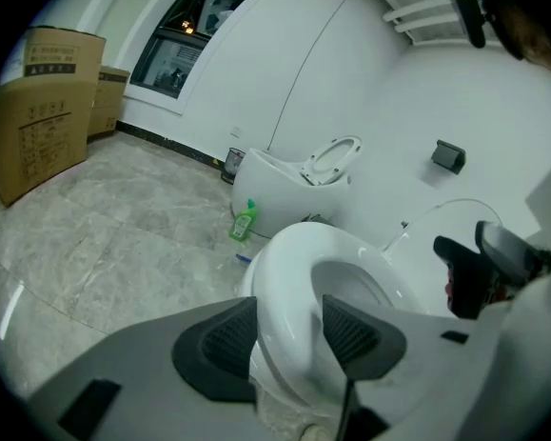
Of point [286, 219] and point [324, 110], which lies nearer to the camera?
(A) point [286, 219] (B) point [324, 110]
(A)
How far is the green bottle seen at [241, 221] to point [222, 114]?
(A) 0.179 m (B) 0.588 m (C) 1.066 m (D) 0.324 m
(C)
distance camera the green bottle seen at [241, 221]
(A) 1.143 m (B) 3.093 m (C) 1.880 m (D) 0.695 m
(D)
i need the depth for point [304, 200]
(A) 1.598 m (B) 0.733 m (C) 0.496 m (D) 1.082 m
(B)
